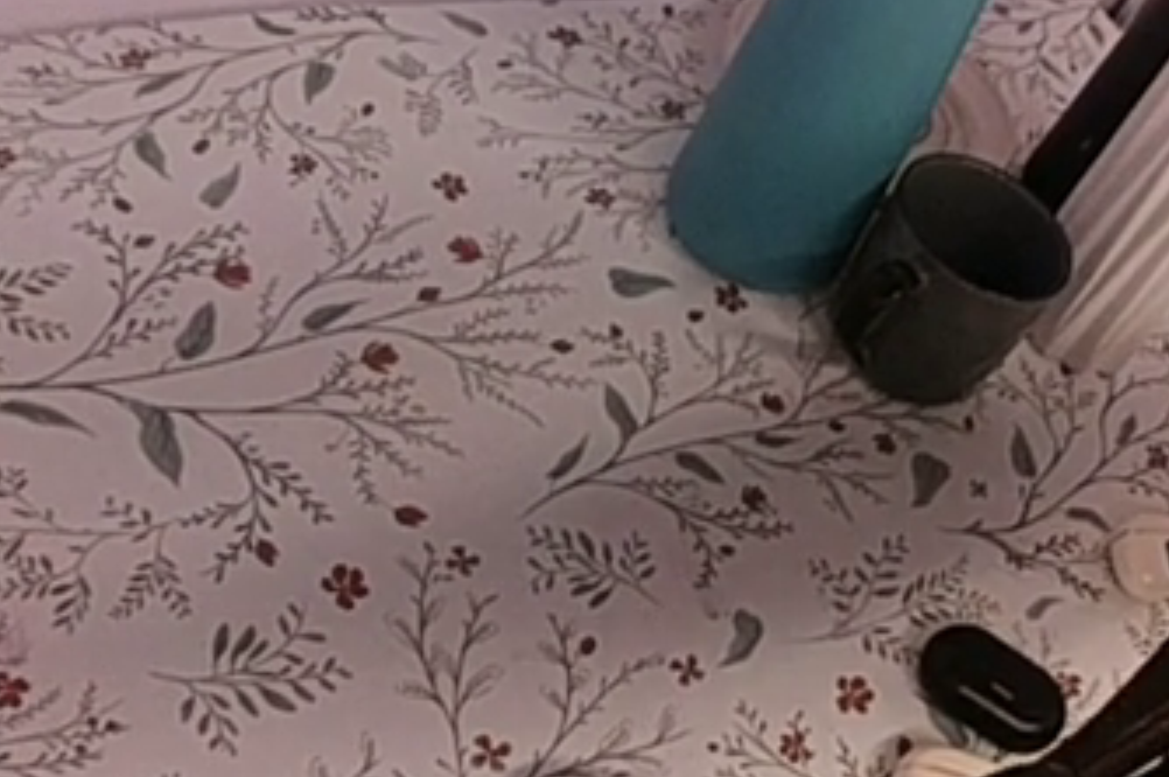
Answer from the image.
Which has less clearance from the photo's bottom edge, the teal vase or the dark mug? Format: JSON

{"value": "the dark mug"}

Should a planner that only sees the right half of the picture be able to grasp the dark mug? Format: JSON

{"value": "yes"}

